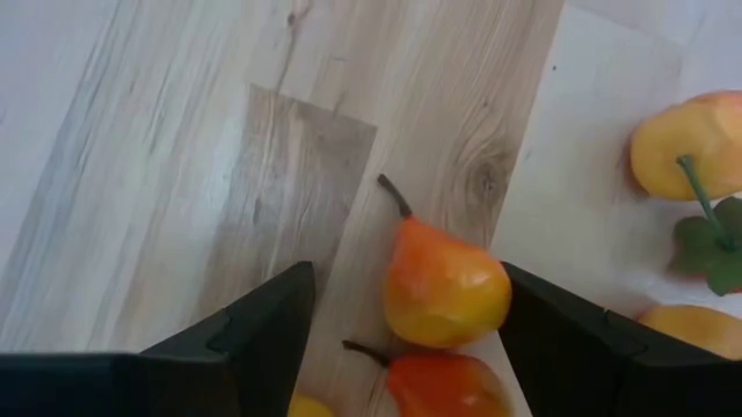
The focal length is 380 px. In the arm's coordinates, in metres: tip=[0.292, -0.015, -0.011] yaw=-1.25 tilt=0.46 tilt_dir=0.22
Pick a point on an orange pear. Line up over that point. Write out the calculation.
Orange pear: pixel (444, 284)
Spot straight below the gripper: (408, 277)
Gap right in the image ≈ 0.006 m
Gap up in the image ≈ -0.001 m
Image right, in the arm's axes = (cos(yaw), sin(yaw)) = (cos(-1.25), sin(-1.25)) = (0.315, -0.949)
Image up, in the arm's axes = (-sin(yaw), cos(yaw)) = (0.949, 0.315)
Move = gap right × image right + gap up × image up = 0.006 × (0.315, -0.949) + (-0.001) × (0.949, 0.315) = (0.001, -0.006) m
Target = tip + move = (0.292, -0.015) + (0.001, -0.006) = (0.293, -0.021) m
Distance to move = √(0.001² + (-0.006)²) = 0.006 m
Lined up already (within 0.02 m)? 0.006 < 0.02, so yes
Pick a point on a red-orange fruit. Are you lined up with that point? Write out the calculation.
Red-orange fruit: pixel (446, 388)
Spot straight below the gripper: (408, 277)
Gap right in the image ≈ 0.008 m
Gap up in the image ≈ -0.027 m
Image right, in the arm's axes = (cos(yaw), sin(yaw)) = (cos(-1.25), sin(-1.25)) = (0.315, -0.949)
Image up, in the arm's axes = (-sin(yaw), cos(yaw)) = (0.949, 0.315)
Move = gap right × image right + gap up × image up = 0.008 × (0.315, -0.949) + (-0.027) × (0.949, 0.315) = (-0.023, -0.016) m
Target = tip + move = (0.292, -0.015) + (-0.023, -0.016) = (0.269, -0.031) m
Distance to move = √((-0.023)² + (-0.016)²) = 0.028 m
Lined up (within 0.02 m)? 0.028 ≥ 0.02, so no
